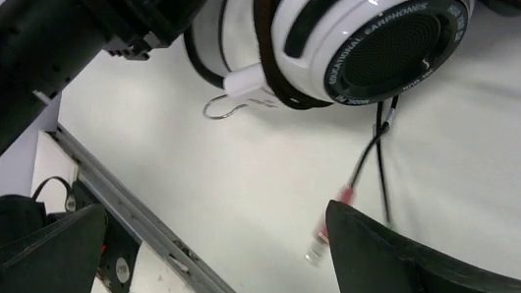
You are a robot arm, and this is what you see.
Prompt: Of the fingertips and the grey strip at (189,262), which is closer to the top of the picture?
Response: The fingertips.

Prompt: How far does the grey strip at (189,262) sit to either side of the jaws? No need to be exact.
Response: Left 0.03 meters.

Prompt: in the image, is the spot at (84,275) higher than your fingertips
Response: No.

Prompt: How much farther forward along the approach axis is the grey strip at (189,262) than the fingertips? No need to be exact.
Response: Around 0.08 meters.

